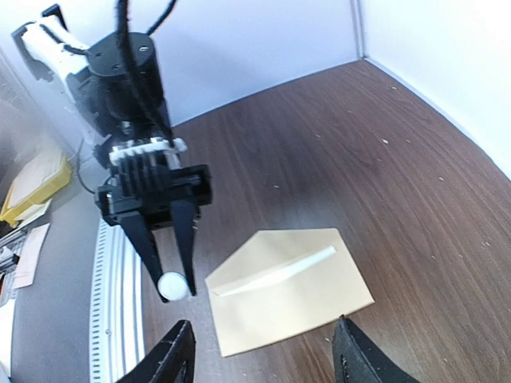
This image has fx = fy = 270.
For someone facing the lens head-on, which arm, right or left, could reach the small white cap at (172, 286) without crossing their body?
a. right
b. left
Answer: a.
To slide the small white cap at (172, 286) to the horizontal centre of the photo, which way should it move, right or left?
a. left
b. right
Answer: b.
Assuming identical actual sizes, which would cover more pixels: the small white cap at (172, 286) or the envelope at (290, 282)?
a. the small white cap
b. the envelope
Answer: a.
